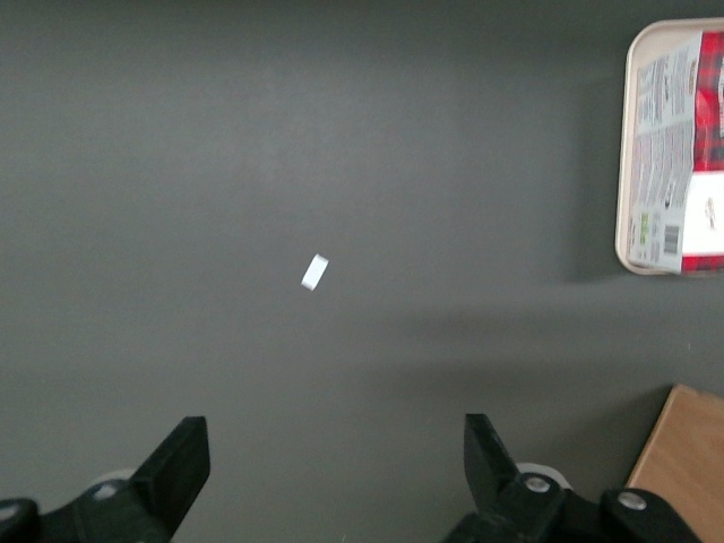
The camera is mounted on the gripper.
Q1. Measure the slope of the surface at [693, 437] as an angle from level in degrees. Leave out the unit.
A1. 87

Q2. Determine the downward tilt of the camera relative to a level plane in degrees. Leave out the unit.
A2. 82

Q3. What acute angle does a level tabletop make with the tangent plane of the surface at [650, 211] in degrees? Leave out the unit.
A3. 89

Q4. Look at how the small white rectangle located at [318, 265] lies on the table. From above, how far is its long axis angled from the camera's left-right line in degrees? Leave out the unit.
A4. 63

